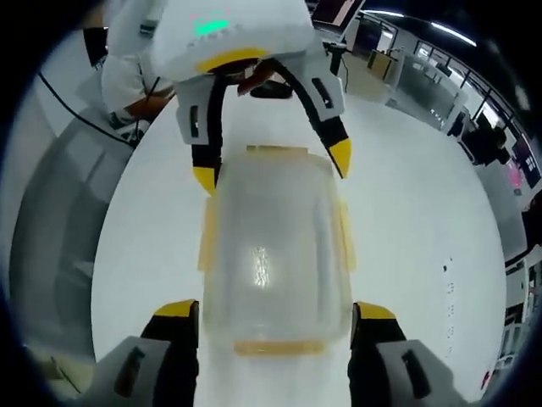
Check: the surface at (259, 246) nearer than 70 millimeters to camera?
No
How far away from the viewer does the surface at (410, 192) sit (mm)?
251
Compute the depth difference, the surface at (287, 92) minus the surface at (285, 225). In mm, please.
176
Would you say the surface at (156, 158) lies more than 110 millimeters from where the camera is?
Yes
Q: distance between the surface at (156, 158) and the surface at (358, 127) (mm)?
412
Can you tell how far the surface at (358, 127) is from the camera (mm)?
319
So how far away from us is the surface at (235, 320) in this picture (mm)?
141
Measure the surface at (285, 225) to the surface at (259, 246), straight line. In mm, please.
32
